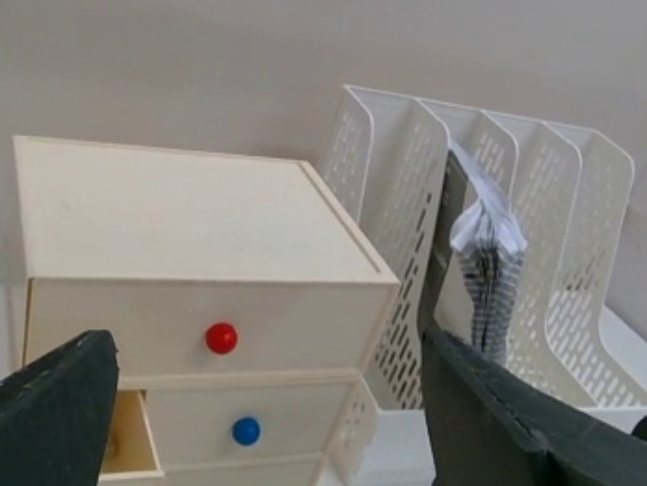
Input: Which direction, left or right, would you tug the small red knob @ (222, 334) to get it farther from the middle of the image?
Output: left
Input: Placing a thin print of this photo face down on a lightbox and looking down through the paper, which side would the small red knob @ (222, 334) appear on: left or right?
Output: right
